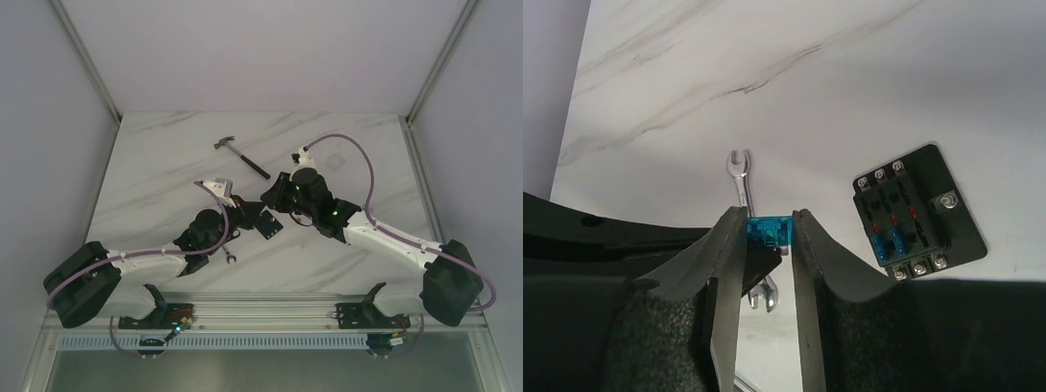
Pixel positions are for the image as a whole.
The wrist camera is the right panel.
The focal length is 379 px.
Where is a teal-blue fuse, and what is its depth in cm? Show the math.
Location: (772, 230)
Edge pixels: (769, 216), (769, 246)
Size in the image = 246 − 216 = 30 px
Real size ≈ 1.2 cm
Distance from the camera = focal length × real size / size in the image = 379 × 1.2 / 30 = 15.2 cm
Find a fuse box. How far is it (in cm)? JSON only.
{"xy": [918, 207], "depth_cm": 25.9}
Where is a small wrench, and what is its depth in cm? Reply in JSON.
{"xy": [743, 174], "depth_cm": 37.9}
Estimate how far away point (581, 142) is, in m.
0.596
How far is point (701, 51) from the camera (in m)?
0.434
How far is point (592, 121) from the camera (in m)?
0.578
